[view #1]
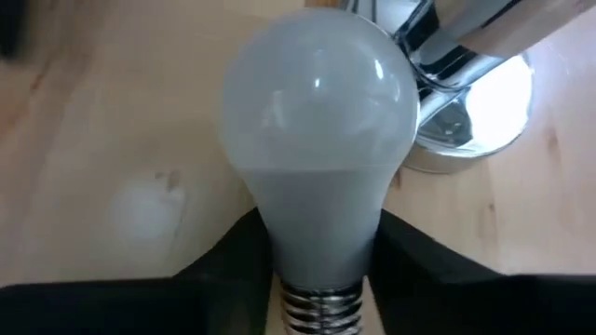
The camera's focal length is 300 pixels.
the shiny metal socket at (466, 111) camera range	0.125 m
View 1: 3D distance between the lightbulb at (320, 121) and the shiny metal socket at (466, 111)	0.086 m
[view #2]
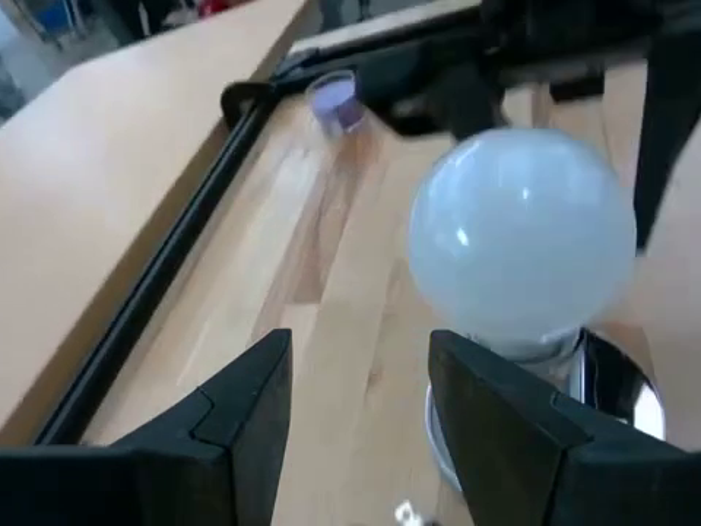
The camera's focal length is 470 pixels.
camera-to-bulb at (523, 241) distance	0.129 m
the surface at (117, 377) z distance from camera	0.332 m
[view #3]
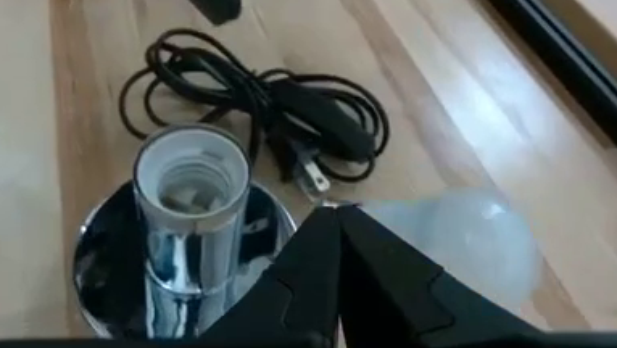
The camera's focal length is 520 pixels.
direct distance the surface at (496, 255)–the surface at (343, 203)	0.081 m
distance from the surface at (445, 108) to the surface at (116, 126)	0.199 m
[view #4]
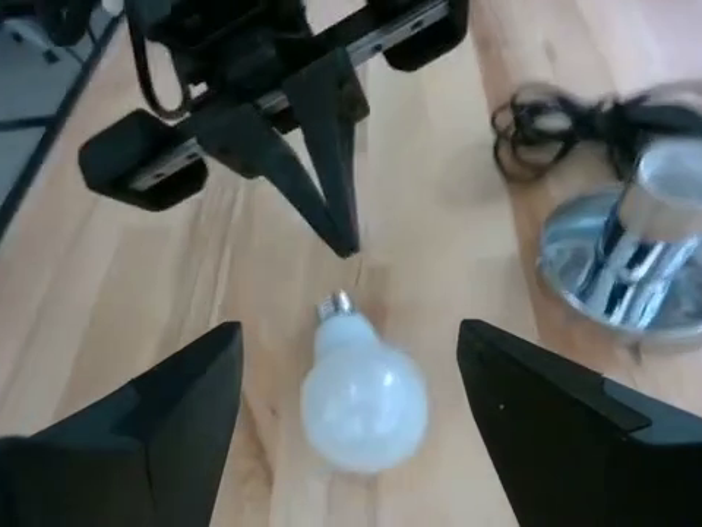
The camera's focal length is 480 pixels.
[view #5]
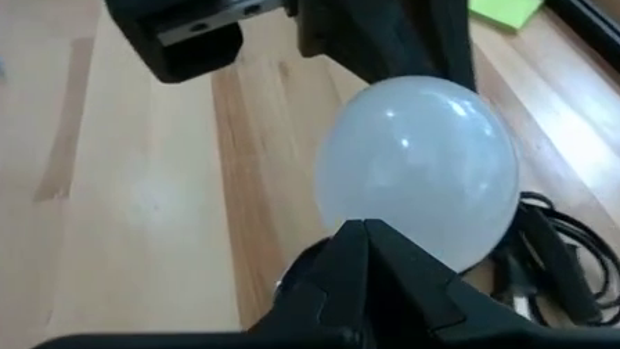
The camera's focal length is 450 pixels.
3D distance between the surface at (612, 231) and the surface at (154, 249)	0.268 m
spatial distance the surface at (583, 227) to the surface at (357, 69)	0.176 m
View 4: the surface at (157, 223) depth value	0.342 m
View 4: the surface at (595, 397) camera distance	0.074 m
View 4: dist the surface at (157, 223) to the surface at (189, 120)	0.148 m
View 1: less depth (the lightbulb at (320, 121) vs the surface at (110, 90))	the lightbulb at (320, 121)
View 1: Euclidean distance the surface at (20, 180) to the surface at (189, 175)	0.052 m
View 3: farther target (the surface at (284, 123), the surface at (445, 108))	the surface at (445, 108)
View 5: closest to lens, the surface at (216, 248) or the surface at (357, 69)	the surface at (357, 69)
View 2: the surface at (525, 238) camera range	0.129 m
